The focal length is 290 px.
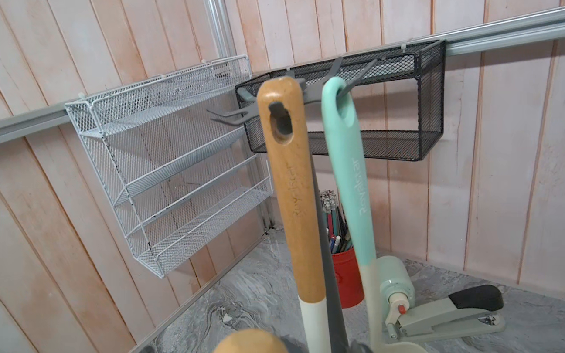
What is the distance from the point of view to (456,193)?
1.841 feet

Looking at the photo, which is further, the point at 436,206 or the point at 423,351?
the point at 436,206

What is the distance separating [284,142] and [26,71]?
1.801 feet

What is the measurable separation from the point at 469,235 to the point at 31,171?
788 millimetres

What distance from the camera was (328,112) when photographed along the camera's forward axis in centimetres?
14.9

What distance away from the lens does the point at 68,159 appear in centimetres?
50.1

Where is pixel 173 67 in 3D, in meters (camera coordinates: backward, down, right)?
(-0.649, -0.226, -0.248)

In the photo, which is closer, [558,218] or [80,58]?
[558,218]

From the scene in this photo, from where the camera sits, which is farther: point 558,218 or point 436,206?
point 436,206

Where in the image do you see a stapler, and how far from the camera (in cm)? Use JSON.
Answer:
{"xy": [452, 313], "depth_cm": 44.2}

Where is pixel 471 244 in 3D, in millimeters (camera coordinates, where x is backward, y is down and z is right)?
(-574, 120, 349)

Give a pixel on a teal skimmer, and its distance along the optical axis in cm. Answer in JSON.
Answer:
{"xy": [350, 191], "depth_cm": 16.7}

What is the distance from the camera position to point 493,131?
0.499 m

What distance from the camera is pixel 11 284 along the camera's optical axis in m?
0.442

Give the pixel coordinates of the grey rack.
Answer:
(250,113)

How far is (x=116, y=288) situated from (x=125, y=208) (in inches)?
6.62

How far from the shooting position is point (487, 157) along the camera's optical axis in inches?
20.29

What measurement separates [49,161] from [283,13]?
1.728 ft

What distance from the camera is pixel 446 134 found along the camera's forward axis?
1.772ft

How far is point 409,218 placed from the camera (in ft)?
2.068
